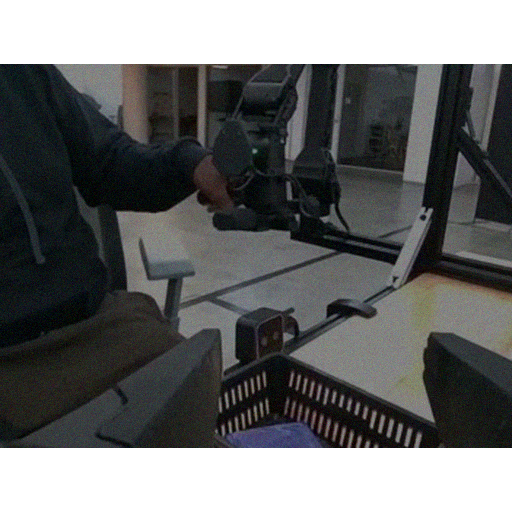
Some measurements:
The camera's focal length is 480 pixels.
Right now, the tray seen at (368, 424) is 26 cm from the gripper tips.
